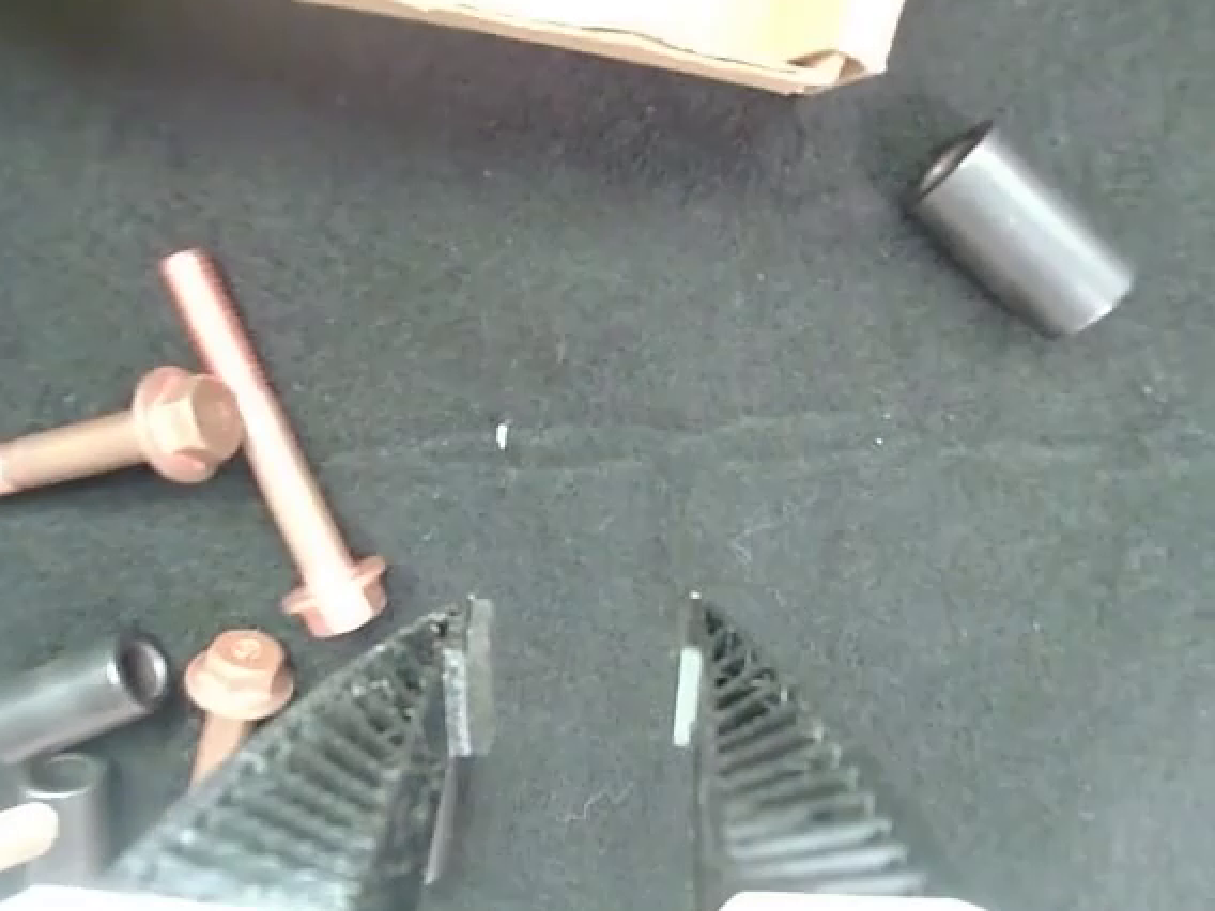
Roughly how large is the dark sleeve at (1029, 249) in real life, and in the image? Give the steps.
True size: about 3.9 cm
Opposite edges: (936, 157), (1100, 320)
Size in the image = sqrt((1100 - 936)^2 + (320 - 157)^2) = 231 px
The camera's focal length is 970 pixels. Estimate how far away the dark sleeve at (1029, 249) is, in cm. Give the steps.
Distance = focal length * true size / size in the image = 970 * 3.9 / 231 = 16.4 cm
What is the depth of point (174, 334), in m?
0.197
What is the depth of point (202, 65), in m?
0.181
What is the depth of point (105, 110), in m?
0.186
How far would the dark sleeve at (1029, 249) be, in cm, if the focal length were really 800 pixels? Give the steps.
Distance = focal length * true size / size in the image = 800 * 3.9 / 231 = 13.5 cm
